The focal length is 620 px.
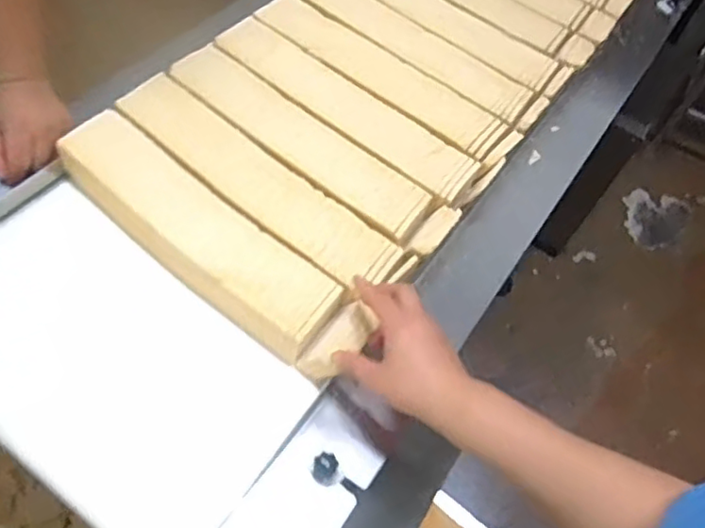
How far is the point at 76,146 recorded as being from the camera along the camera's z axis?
0.674m

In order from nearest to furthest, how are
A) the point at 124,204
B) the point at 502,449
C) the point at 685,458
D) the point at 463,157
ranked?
1. the point at 502,449
2. the point at 124,204
3. the point at 463,157
4. the point at 685,458

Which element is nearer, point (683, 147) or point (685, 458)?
point (685, 458)

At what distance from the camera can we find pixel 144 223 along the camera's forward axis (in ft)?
2.098

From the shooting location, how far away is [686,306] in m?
1.790

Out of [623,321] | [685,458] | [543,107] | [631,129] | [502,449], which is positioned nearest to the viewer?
[502,449]

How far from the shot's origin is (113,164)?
0.665 m

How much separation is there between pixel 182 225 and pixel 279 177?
120 mm

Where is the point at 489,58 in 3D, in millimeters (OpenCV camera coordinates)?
(188, -282, 855)

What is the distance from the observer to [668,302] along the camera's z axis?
1800 mm

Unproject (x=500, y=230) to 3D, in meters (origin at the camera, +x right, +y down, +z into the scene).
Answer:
(0.179, -0.041, 0.754)

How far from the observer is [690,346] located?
5.763 ft

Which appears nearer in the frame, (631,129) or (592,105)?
(592,105)

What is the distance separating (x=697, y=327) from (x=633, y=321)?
7.07 inches

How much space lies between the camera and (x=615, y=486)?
0.439m

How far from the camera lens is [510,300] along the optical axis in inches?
67.11

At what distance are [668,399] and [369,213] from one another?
1.374m

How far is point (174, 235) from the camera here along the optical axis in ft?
2.067

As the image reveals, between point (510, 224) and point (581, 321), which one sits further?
point (581, 321)

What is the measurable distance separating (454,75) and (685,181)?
1.392m

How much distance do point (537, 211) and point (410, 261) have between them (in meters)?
0.217

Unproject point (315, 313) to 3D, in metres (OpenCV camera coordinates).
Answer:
(-0.036, 0.049, 0.611)

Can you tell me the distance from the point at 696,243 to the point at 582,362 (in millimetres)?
492
